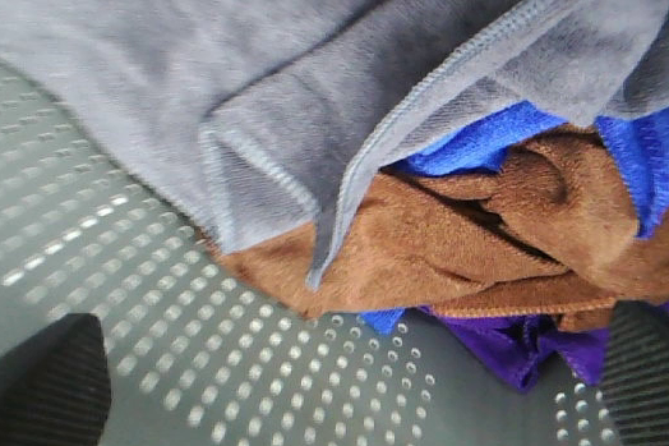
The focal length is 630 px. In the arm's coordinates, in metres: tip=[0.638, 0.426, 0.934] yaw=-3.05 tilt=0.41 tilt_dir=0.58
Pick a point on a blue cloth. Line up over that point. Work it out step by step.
Blue cloth: at (660, 152)
Where the gripper would land: (476, 104)
Offset right in the picture ≈ 0.062 m
Offset up in the picture ≈ -0.008 m
Picture right, in the arm's axes = (cos(yaw), sin(yaw)) = (cos(-3.05), sin(-3.05)) = (-0.996, -0.091)
Picture up, in the arm's axes = (-sin(yaw), cos(yaw)) = (0.091, -0.996)
Move = offset right × picture right + offset up × picture up = 0.062 × (-0.996, -0.091) + (-0.008) × (0.091, -0.996) = (-0.062, 0.002) m
Goal = tip + move = (0.638, 0.426) + (-0.062, 0.002) = (0.576, 0.428) m
Distance to move = √((-0.062)² + 0.002²) = 0.062 m
Lined up already (within 0.02 m)? 0.062 ≥ 0.02, so no
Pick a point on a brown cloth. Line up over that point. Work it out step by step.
Brown cloth: at (456, 242)
Where the gripper would land: (476, 104)
Offset right in the picture ≈ -0.002 m
Offset up in the picture ≈ -0.070 m
Picture right, in the arm's axes = (cos(yaw), sin(yaw)) = (cos(-3.05), sin(-3.05)) = (-0.996, -0.091)
Picture up, in the arm's axes = (-sin(yaw), cos(yaw)) = (0.091, -0.996)
Move = offset right × picture right + offset up × picture up = -0.002 × (-0.996, -0.091) + (-0.070) × (0.091, -0.996) = (-0.004, 0.070) m
Goal = tip + move = (0.638, 0.426) + (-0.004, 0.070) = (0.634, 0.496) m
Distance to move = √((-0.004)² + 0.070²) = 0.070 m
Lined up already (within 0.02 m)? 0.070 ≥ 0.02, so no
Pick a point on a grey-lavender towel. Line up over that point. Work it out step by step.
Grey-lavender towel: at (264, 36)
Where the gripper would land: (476, 104)
Offset right in the picture ≈ -0.090 m
Offset up in the picture ≈ 0.008 m
Picture right, in the arm's axes = (cos(yaw), sin(yaw)) = (cos(-3.05), sin(-3.05)) = (-0.996, -0.091)
Picture up, in the arm's axes = (-sin(yaw), cos(yaw)) = (0.091, -0.996)
Move = offset right × picture right + offset up × picture up = -0.090 × (-0.996, -0.091) + 0.008 × (0.091, -0.996) = (0.090, 0.000) m
Goal = tip + move = (0.638, 0.426) + (0.090, 0.000) = (0.728, 0.426) m
Distance to move = √(0.090² + 0.000²) = 0.090 m
Lined up already (within 0.02 m)? 0.090 ≥ 0.02, so no
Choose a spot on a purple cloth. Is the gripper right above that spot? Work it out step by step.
Purple cloth: at (520, 349)
Where the gripper would land: (476, 104)
Offset right in the picture ≈ 0.033 m
Offset up in the picture ≈ -0.134 m
Picture right, in the arm's axes = (cos(yaw), sin(yaw)) = (cos(-3.05), sin(-3.05)) = (-0.996, -0.091)
Picture up, in the arm's axes = (-sin(yaw), cos(yaw)) = (0.091, -0.996)
Move = offset right × picture right + offset up × picture up = 0.033 × (-0.996, -0.091) + (-0.134) × (0.091, -0.996) = (-0.045, 0.130) m
Goal = tip + move = (0.638, 0.426) + (-0.045, 0.130) = (0.593, 0.556) m
Distance to move = √((-0.045)² + 0.130²) = 0.138 m
Lined up (within 0.02 m)? 0.138 ≥ 0.02, so no
